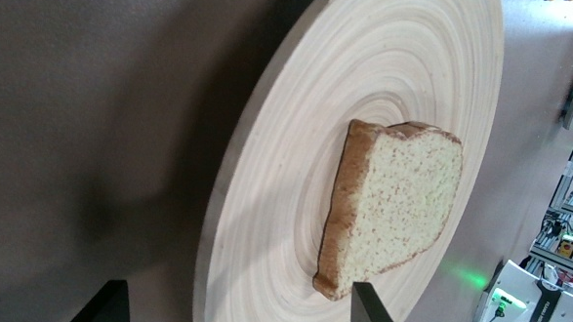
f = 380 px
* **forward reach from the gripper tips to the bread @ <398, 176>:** 9.1 centimetres
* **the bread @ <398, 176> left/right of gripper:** Right
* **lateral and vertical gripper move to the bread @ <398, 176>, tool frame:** Right: 10.0 centimetres, then up: 4.5 centimetres
